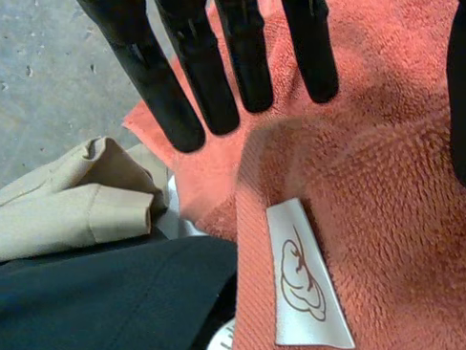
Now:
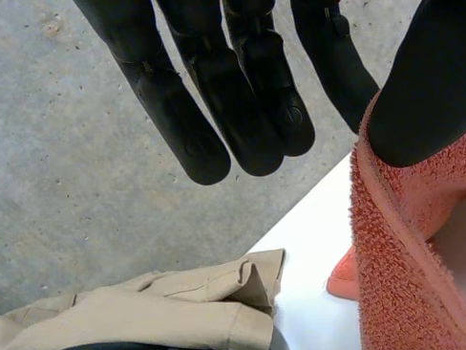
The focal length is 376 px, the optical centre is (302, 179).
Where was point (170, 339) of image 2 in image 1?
[9, 250]
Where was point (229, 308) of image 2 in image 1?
[82, 192]
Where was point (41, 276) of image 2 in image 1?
out of view
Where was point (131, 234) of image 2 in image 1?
out of view
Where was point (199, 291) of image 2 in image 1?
[42, 188]
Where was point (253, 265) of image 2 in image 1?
[109, 140]
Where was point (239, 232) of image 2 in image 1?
[119, 134]
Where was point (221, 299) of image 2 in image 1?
[70, 186]
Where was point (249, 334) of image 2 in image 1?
[116, 214]
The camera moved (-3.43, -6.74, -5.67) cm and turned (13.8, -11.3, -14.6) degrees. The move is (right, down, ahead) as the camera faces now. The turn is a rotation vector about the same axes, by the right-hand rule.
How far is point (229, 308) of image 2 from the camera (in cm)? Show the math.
Match in image 1: (82, 192)
Lens distortion: small
Corrected for the turn = (82, 192) rotated by (-13.8, 11.3, 14.6) degrees = (161, 235)
Disparity in y = 235 - 308 = -73 px
Pixels from centre = 235 - 179 = 56 px
Depth = (focal length · move down - pixels from centre · move ahead) / disparity = (376 · (-6.74) - 56 · (-5.67)) / (-73) = (-2534.24 - (-317.52)) / (-73) = -2216.72 / (-73) = 30.4 cm
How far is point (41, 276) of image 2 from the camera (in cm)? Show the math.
Match in image 1: out of view, so can't triangulate
Estimated depth ≈ 51.4 cm
